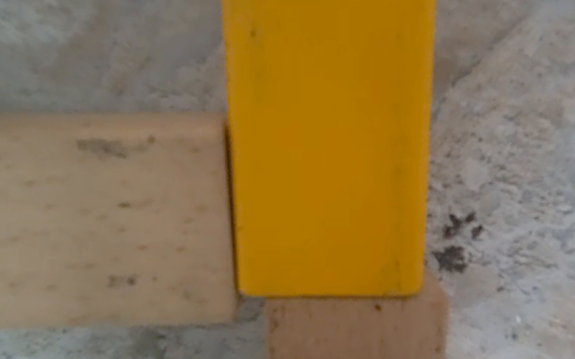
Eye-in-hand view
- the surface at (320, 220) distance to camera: 7.2 centimeters
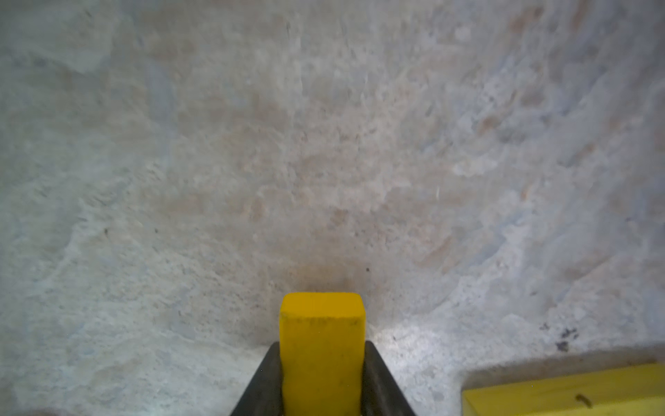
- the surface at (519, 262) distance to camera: 9.3 centimeters
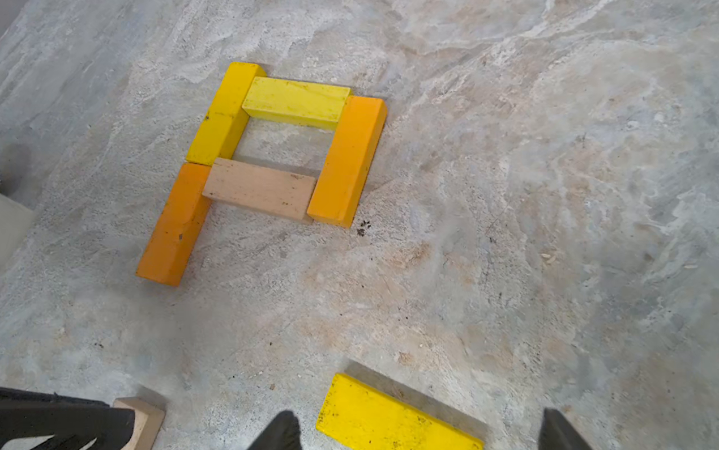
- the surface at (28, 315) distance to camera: 35.3 centimeters
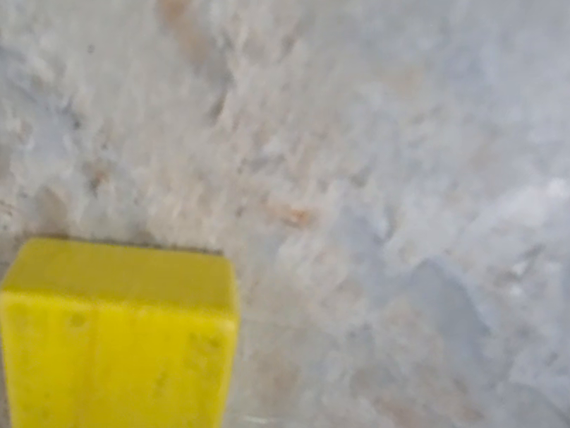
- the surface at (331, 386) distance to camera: 7.8 centimeters
